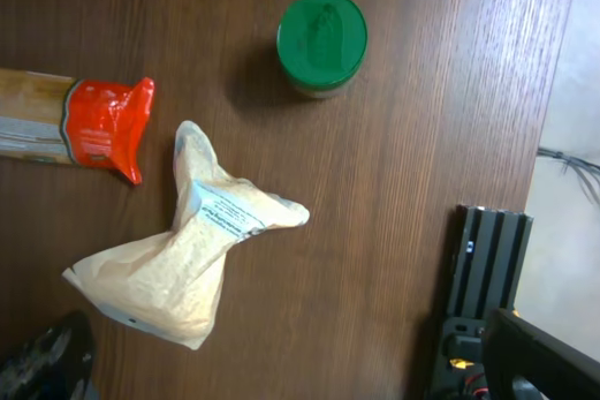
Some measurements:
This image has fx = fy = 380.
Give the horizontal offset in the image from the fingertips to the beige bag @ (x=185, y=262). [inches] Answer: Should be 3.5 inches left.
How far is the beige bag @ (x=185, y=262) beyond where the jaws currently end, along the gripper axis? [inches] Answer: Roughly 7.2 inches.
